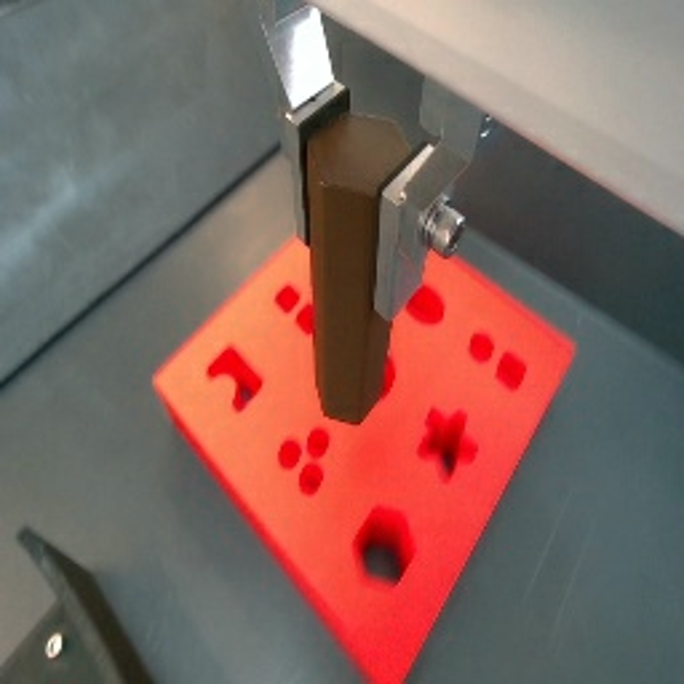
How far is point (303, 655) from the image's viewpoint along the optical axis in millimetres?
271

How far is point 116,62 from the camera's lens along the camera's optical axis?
1.402 feet

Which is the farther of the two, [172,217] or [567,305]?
[172,217]

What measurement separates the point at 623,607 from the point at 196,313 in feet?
1.262

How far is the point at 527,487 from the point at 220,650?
239 millimetres

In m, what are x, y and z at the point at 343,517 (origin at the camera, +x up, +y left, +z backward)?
(-0.083, -0.006, -0.263)

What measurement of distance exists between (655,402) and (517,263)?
150 millimetres

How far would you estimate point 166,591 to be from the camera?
11.47 inches

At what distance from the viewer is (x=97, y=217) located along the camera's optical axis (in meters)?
0.413

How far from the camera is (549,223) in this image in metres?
0.383

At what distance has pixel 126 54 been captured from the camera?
0.433 meters

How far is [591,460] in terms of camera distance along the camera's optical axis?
1.073ft

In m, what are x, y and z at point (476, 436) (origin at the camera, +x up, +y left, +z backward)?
(-0.049, -0.098, -0.286)

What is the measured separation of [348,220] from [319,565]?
180mm

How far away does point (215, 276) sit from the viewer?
16.74 inches

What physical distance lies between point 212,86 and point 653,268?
461 millimetres

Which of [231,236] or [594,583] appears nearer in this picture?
[594,583]

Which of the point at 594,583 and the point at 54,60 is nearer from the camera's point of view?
the point at 594,583

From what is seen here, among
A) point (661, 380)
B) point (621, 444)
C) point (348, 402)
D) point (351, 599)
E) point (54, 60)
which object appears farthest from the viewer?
point (54, 60)

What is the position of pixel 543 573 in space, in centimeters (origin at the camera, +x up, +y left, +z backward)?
(-12.2, -14.7, -29.1)

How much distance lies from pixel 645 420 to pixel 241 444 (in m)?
0.325

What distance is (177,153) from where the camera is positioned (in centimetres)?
45.4

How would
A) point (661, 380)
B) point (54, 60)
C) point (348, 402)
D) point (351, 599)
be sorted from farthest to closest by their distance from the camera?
1. point (54, 60)
2. point (661, 380)
3. point (351, 599)
4. point (348, 402)
